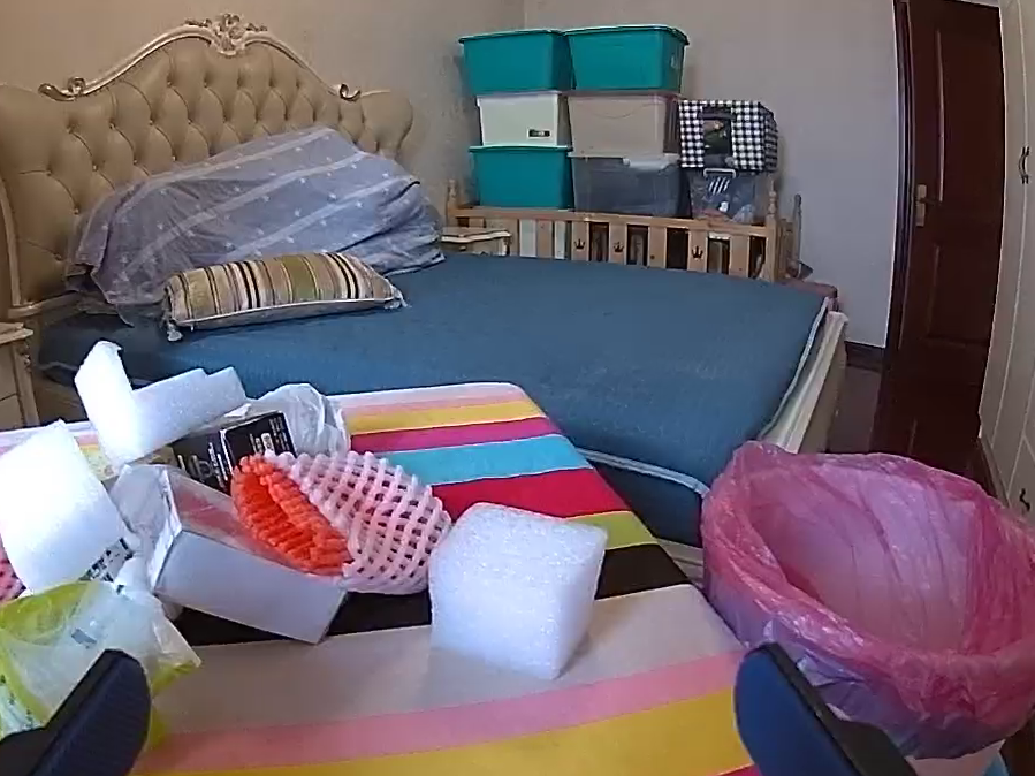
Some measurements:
- I need the width of the foam block near (x=512, y=580). I need it in mm.
- 75 mm
- Estimate how far from the lens the striped pillow is. I need it in mm.
- 1529 mm
